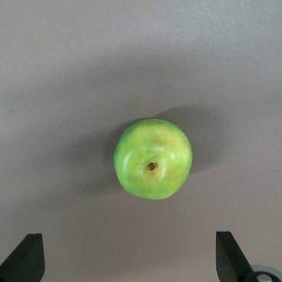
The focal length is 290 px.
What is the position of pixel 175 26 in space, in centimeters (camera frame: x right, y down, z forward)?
(3.6, -12.0, 30.1)

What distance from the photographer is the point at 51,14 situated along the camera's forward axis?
0.308m

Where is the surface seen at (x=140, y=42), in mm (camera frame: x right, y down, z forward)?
(-1, -105, 309)

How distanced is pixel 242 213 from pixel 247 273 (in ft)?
0.881

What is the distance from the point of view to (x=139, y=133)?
28.6 centimetres

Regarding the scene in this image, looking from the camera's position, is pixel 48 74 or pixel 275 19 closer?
pixel 275 19

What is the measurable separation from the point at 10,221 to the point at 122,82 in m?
0.242

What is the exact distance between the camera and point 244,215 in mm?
365

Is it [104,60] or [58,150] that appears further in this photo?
[58,150]

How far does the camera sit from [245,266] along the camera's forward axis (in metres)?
0.116

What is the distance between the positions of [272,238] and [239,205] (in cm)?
6.6

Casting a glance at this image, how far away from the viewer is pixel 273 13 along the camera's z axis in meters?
0.289

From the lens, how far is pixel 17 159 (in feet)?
1.200

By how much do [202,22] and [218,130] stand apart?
12.0cm

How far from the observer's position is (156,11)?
11.73 inches

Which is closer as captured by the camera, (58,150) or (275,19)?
(275,19)

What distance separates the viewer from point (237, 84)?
12.39 inches
